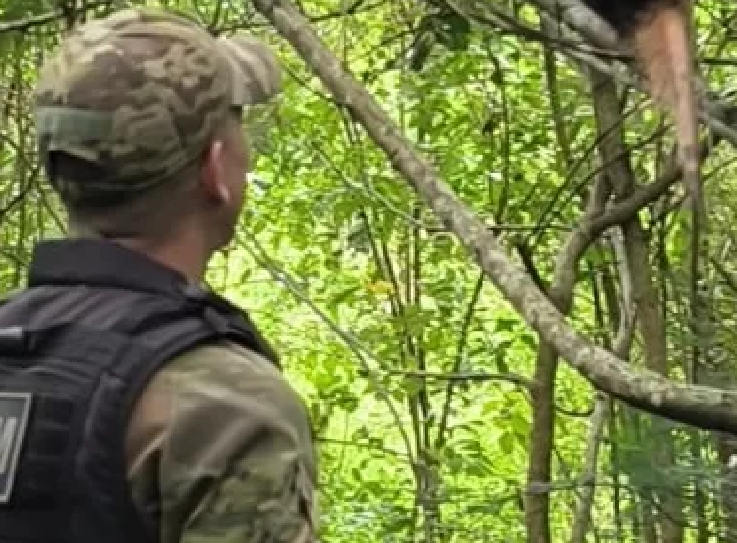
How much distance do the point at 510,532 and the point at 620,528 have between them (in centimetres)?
173

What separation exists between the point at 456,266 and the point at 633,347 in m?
2.07

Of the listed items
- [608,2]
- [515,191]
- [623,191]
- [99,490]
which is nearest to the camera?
[99,490]

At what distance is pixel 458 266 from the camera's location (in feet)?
22.5

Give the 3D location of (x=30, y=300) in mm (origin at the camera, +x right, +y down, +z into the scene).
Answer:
(-342, 29, 1588)

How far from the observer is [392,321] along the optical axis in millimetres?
6658

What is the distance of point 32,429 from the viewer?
1.46 metres

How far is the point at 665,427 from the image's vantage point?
380 cm

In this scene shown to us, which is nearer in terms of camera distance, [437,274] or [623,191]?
[623,191]

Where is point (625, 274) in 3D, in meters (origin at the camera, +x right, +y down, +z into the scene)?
(0.72, 0.01, 4.43)

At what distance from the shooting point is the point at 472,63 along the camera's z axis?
18.7 feet

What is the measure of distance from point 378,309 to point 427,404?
1.68 ft

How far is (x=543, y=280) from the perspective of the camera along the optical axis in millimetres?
5434

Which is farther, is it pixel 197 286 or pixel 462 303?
pixel 462 303

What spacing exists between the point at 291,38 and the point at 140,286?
1.26m

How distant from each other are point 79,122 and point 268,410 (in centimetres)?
37

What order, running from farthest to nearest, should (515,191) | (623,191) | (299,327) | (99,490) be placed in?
(299,327) > (515,191) > (623,191) > (99,490)

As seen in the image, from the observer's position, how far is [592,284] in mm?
5881

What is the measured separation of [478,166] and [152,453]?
4.81 metres

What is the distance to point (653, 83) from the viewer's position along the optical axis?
3407 millimetres

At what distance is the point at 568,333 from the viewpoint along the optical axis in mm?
2533

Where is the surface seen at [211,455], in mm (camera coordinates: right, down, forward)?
(-137, 160, 1373)
